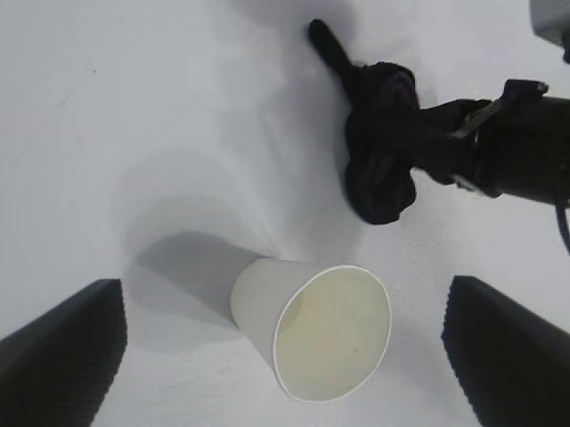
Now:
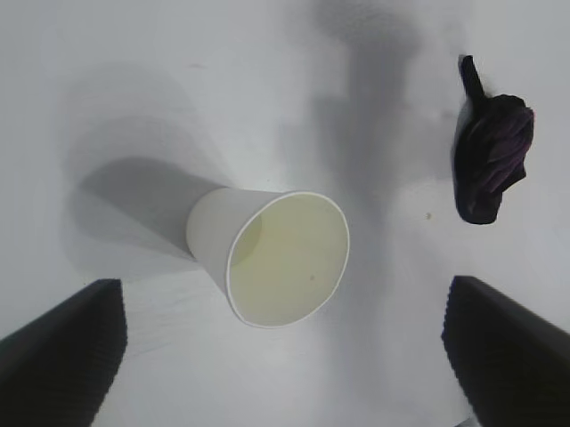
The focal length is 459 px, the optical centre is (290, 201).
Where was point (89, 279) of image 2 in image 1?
[141, 350]
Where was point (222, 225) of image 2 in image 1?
[268, 298]
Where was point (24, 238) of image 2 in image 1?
hidden
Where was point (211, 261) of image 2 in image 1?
[258, 334]
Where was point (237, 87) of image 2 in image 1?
[279, 163]
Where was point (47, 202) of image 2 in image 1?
[106, 277]
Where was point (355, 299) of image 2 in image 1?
[397, 367]
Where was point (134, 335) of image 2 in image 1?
[180, 406]
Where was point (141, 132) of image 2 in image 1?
[191, 209]
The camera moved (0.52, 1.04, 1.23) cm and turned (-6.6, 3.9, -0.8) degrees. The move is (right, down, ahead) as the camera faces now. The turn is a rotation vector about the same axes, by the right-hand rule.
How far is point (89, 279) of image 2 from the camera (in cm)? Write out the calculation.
Match in image 1: (141, 350)
Lens distortion: small
With the camera's turn undone = (141, 350) rotated by (6.6, -3.9, 0.8) degrees = (109, 294)
Parallax in x = 109 − 89 = 20 px
Pixels from centre = 109 − 290 = -181 px
Depth = (focal length × move right − pixels from centre × move ahead) / parallax = (459 × 0.52 − (-181) × 1.23) / 20 = (238.68 − (-222.63)) / 20 = 461.31 / 20 = 23.1 cm
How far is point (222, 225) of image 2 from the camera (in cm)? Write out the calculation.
Match in image 1: (268, 298)
Lens distortion: small
With the camera's turn undone = (268, 298) rotated by (6.6, -3.9, 0.8) degrees = (236, 244)
Parallax in y = 244 − 225 = 19 px
Pixels from centre = 244 − 201 = 43 px
Depth = (focal length × move down − pixels from centre × move ahead) / parallax = (459 × 1.04 − 43 × 1.23) / 19 = (477.36 − 52.89) / 19 = 424.47 / 19 = 22.3 cm
